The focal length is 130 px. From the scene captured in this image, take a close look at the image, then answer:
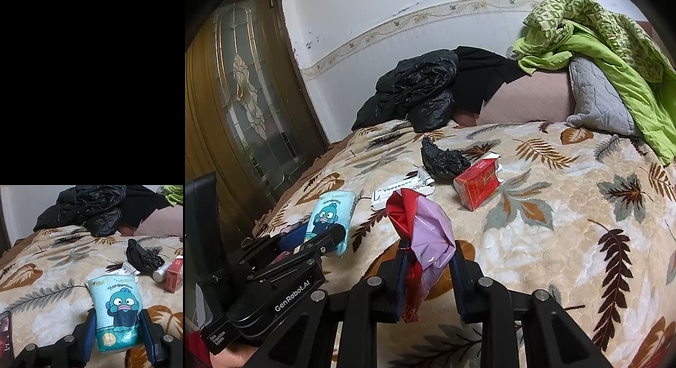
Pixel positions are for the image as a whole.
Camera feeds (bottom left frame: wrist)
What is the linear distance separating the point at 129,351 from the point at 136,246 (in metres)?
0.228

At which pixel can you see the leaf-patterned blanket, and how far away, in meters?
(44, 286), 0.326 meters

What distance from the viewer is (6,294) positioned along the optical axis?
1.010ft

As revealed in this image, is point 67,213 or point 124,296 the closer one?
point 124,296

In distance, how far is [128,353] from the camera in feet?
0.523

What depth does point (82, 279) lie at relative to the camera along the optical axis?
0.316 meters

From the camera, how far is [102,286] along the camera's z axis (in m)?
0.127

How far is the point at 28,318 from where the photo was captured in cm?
24.0

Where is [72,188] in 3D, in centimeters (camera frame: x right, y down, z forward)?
(-13.8, -51.8, 67.3)

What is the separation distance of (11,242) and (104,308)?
115.5cm

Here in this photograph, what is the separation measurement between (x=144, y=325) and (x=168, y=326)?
0.137 m

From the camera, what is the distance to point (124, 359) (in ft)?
0.504

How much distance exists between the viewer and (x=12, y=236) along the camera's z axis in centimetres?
96.9

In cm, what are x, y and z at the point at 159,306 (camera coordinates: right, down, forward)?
(13.0, 5.8, 22.8)

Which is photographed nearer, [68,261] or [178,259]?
[178,259]

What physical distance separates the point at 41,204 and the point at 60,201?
296 mm

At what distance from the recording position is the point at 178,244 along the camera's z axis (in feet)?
1.560

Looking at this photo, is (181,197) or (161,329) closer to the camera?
(161,329)
